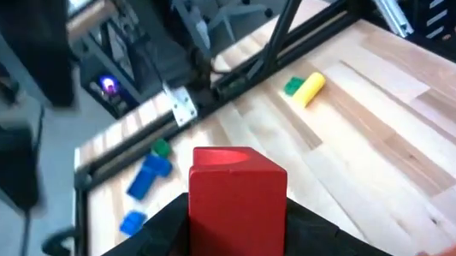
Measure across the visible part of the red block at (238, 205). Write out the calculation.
Real size ≈ 2.9 cm
Endpoints: (188, 205), (286, 205)
Size in the image = 286 - 188 = 98 px
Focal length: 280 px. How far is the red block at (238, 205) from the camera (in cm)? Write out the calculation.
Distance = focal length × real size / size in the image = 280 × 2.9 / 98 = 8.3 cm
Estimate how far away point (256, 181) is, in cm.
8.2
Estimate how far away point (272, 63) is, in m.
0.571
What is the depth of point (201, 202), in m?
0.083
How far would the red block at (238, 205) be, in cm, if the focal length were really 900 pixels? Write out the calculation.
Distance = focal length × real size / size in the image = 900 × 2.9 / 98 = 26.6 cm
